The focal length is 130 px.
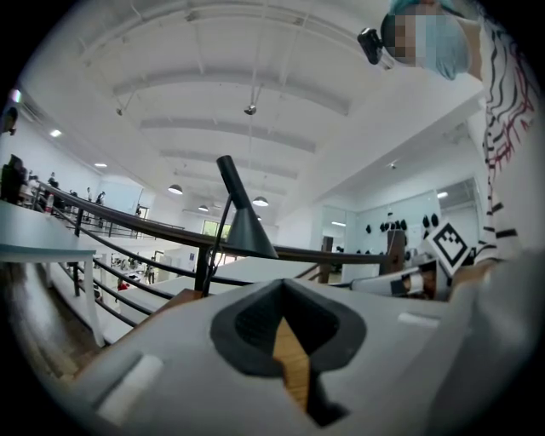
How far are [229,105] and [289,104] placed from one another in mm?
1366

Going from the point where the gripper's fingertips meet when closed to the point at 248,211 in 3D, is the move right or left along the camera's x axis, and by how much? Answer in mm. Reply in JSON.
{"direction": "left", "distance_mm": 85}

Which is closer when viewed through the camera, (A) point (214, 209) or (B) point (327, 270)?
(B) point (327, 270)

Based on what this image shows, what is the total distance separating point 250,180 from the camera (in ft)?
17.588

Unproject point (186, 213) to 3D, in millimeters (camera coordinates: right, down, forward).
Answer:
(-4839, -170, 6002)

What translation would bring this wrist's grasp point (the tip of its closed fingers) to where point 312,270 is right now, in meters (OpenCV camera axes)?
(0.701, 1.013, 2.268)

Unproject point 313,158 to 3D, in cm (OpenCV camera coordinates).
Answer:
(108.5, -170.9, 353.2)

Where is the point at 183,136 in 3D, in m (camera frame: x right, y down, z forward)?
(-2.943, -2.519, 3.126)

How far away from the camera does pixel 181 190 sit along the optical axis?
12.557 ft

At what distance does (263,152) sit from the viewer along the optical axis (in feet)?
12.420

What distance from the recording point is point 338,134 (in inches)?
93.24

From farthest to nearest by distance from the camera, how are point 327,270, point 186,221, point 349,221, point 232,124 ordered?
1. point 186,221
2. point 349,221
3. point 232,124
4. point 327,270

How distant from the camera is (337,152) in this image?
2341mm

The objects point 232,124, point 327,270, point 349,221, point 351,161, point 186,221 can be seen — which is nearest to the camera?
point 351,161

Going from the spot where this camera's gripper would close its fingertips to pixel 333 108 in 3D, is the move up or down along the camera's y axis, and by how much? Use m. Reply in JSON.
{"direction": "up", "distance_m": 2.118}

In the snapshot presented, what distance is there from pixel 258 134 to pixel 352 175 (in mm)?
2583

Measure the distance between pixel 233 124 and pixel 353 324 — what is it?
3.974 m

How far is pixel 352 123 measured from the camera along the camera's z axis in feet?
6.203

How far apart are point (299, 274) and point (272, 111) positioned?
346.6cm

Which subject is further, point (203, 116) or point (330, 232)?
point (330, 232)

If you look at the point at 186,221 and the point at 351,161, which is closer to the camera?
the point at 351,161

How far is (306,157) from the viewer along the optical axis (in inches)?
149.28

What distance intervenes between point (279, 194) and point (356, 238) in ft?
11.973

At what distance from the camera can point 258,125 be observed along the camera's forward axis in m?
2.860

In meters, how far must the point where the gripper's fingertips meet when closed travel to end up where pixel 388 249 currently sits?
1.546

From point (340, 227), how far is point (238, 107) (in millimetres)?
4675

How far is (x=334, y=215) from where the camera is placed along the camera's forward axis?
4172mm
